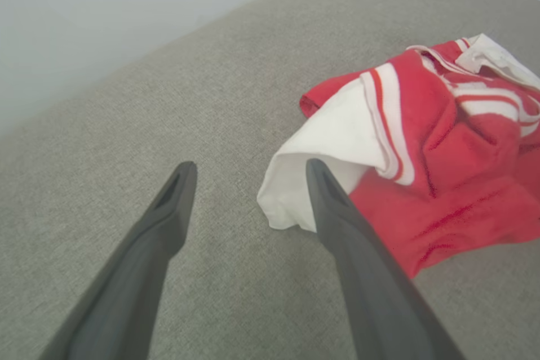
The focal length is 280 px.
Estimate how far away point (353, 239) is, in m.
0.07
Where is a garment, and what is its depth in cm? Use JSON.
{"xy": [462, 146], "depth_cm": 11.1}
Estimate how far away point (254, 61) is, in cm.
29.3
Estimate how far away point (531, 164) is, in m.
0.18
